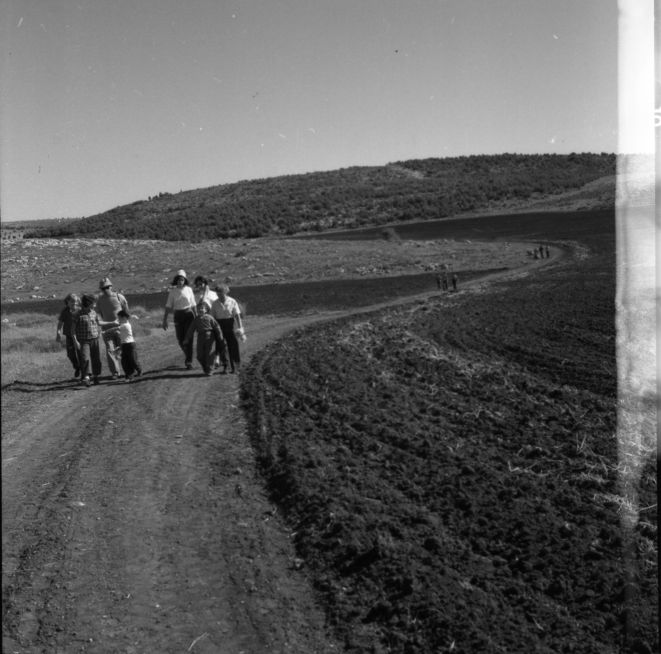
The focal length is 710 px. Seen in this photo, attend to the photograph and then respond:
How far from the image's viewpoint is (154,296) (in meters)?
34.5

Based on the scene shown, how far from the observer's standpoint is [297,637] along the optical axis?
14.1ft

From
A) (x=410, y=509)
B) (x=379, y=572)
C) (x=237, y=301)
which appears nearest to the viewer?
(x=379, y=572)

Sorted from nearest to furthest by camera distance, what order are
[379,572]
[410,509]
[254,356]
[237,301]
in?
[379,572] < [410,509] < [254,356] < [237,301]

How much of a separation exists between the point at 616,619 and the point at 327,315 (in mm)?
17636

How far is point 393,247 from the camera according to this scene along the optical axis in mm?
52031

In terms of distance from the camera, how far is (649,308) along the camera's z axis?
18062 mm

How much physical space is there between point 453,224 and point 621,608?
239ft

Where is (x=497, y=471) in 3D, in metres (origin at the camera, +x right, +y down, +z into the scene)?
(1.64, 1.42, 6.95)

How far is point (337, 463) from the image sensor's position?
288 inches

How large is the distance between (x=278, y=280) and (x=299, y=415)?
31.0m

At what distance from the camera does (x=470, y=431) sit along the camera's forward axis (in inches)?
331

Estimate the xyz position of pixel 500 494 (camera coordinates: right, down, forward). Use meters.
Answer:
(1.53, 1.51, 6.37)

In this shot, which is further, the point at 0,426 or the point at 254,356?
the point at 254,356

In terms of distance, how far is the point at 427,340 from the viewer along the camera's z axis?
1558 centimetres

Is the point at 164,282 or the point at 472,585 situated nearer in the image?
the point at 472,585

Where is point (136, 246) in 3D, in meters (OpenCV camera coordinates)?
(-13.98, -5.81, 50.91)

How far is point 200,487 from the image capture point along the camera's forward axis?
263 inches

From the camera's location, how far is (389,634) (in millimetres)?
4309

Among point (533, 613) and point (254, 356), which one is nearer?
point (533, 613)

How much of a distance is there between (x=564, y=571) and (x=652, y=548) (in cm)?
86

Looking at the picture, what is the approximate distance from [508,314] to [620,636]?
15.4 m

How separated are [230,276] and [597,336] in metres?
30.4
